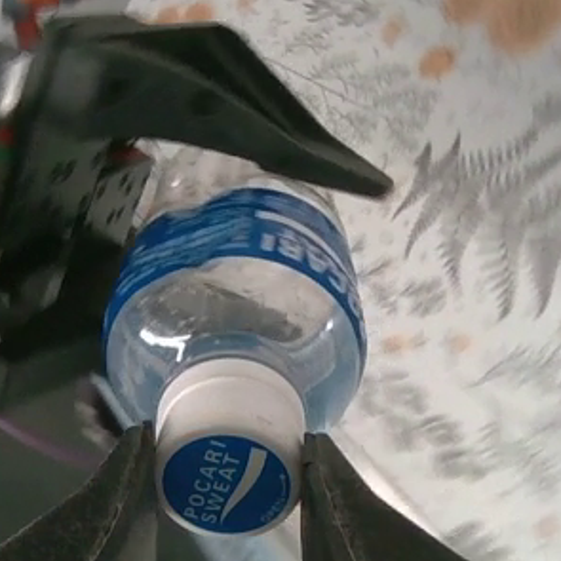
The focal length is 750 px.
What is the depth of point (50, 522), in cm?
9.6
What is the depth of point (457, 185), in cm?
43.1
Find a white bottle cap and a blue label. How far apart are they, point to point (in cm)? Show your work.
White bottle cap: at (231, 415), depth ≈ 13.5 cm
Blue label: at (227, 485), depth ≈ 13.8 cm
Offset across the image ≈ 1.3 cm
Depth offset = 13.8 − 13.5 = 0.3 cm
Straight-line distance = √(offset across the image² + depth offset²) = √(1.3² + 0.3²) = 1.3 cm
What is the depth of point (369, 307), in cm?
45.9
